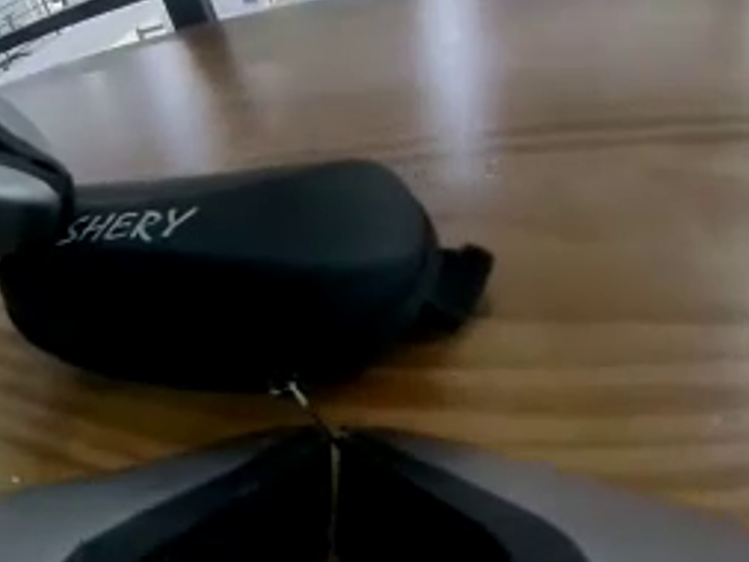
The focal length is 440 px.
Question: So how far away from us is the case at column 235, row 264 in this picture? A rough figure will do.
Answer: about 11 centimeters

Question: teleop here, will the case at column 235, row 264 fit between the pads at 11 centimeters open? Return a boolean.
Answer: true

